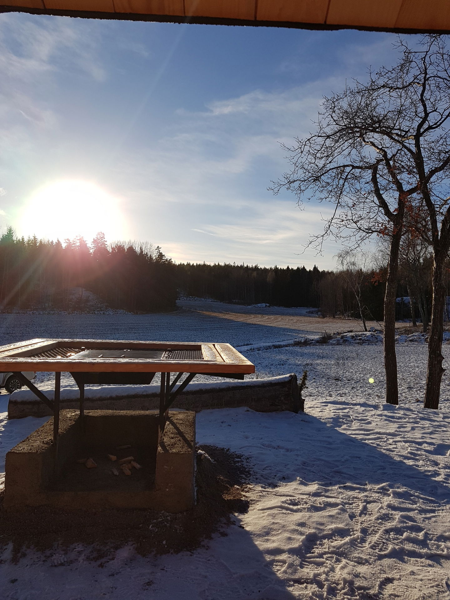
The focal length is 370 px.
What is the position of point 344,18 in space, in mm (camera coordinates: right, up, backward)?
(367, 868, -1150)

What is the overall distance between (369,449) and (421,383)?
7.82 m

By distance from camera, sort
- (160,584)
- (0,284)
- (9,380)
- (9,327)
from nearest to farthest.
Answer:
(160,584) → (9,380) → (9,327) → (0,284)

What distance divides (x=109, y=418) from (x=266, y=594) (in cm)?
252

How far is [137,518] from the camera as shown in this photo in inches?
119

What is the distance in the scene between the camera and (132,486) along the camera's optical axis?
10.7ft

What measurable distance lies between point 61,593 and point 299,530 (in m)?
1.80

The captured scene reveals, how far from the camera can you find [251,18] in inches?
45.8

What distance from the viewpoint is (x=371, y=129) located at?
7.86m

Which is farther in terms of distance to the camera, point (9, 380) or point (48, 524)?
point (9, 380)

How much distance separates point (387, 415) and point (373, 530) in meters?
4.40

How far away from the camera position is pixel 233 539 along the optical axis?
2926 millimetres

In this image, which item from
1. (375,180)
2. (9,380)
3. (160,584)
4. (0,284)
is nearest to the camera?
(160,584)

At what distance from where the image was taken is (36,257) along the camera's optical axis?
50844 millimetres

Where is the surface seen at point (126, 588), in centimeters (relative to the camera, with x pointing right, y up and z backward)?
(-63, -184, -238)

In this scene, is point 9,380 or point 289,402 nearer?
point 289,402

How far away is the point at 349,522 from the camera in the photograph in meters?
3.25

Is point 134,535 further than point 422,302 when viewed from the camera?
No

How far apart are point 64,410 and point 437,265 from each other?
735 centimetres

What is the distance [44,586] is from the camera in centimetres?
239

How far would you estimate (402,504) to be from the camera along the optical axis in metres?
3.62

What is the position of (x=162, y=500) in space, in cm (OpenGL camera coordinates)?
(-53, -168, -313)

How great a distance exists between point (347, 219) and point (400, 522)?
243 inches
